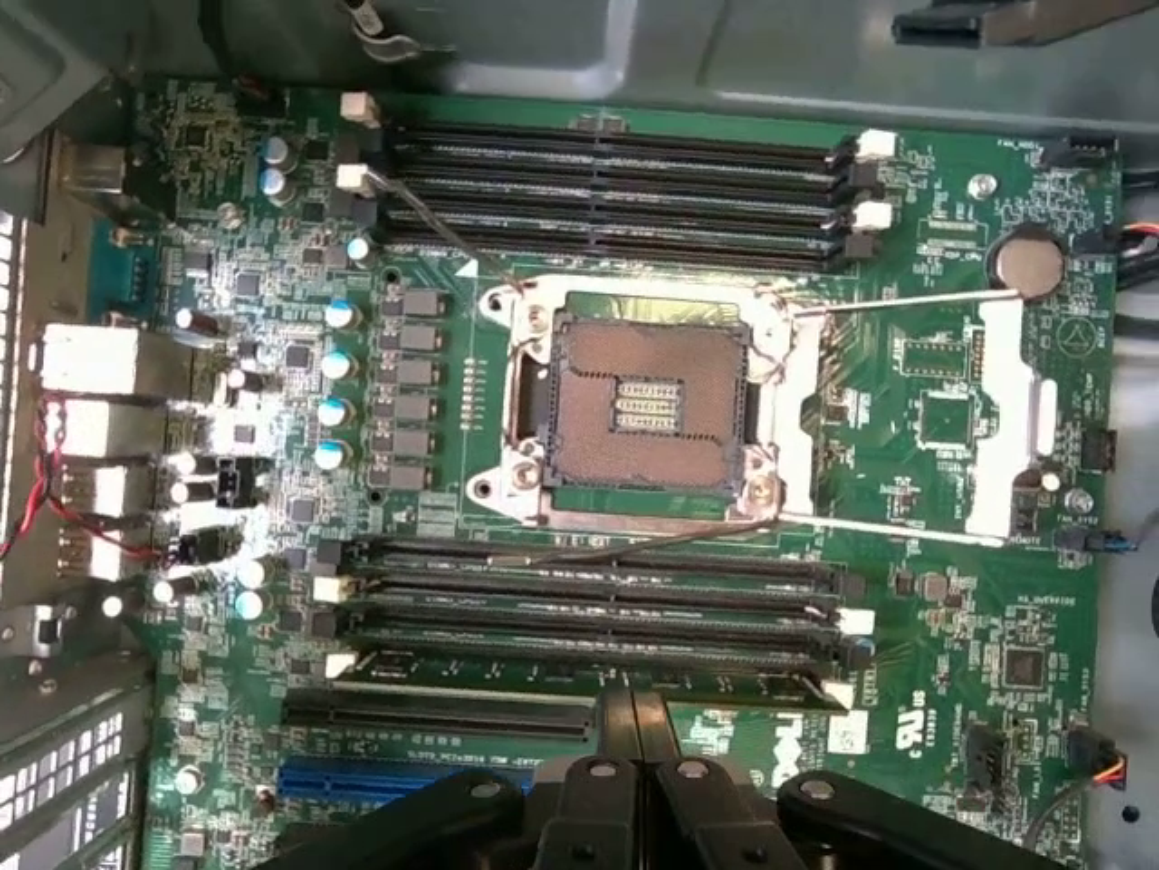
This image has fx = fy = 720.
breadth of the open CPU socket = 7.1 cm.
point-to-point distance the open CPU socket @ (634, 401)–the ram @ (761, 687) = 9.0 cm.
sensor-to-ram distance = 20.0 cm.
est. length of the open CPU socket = 14.1 cm.
